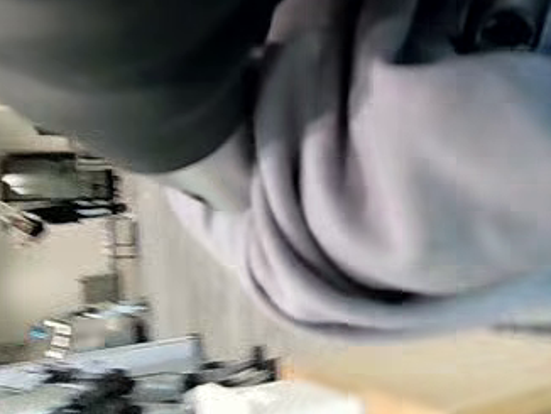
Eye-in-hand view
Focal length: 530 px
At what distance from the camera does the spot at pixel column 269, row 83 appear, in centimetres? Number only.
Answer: 8.7
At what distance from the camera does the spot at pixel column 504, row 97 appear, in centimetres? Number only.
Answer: 6.9
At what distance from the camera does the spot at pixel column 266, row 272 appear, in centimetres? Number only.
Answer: 9.7
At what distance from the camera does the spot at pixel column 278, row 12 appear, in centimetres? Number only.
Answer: 8.8
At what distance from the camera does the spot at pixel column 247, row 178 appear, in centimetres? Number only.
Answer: 9.4
